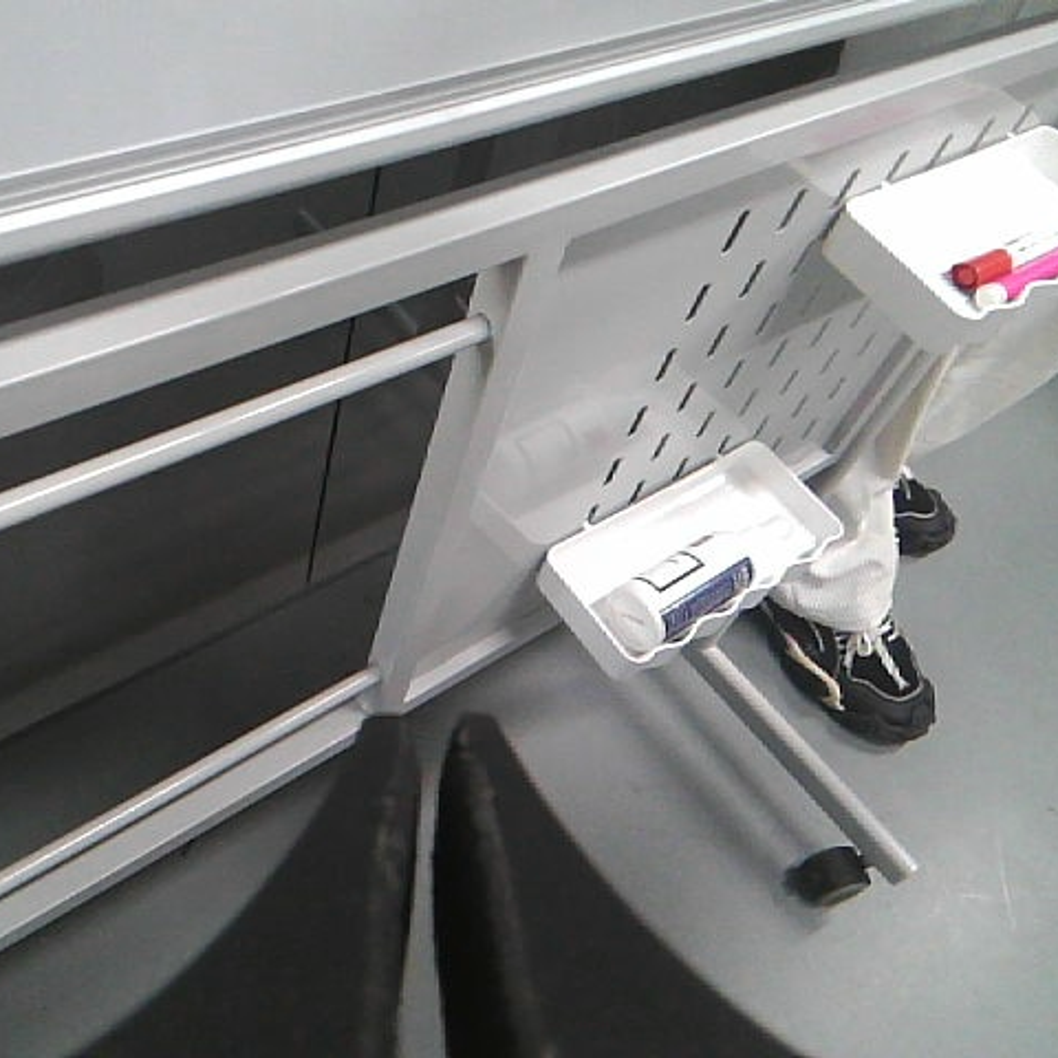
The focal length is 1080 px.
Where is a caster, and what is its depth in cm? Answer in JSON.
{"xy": [825, 876], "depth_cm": 104.7}
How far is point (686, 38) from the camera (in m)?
0.34
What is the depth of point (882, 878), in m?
1.10
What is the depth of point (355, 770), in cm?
9.8
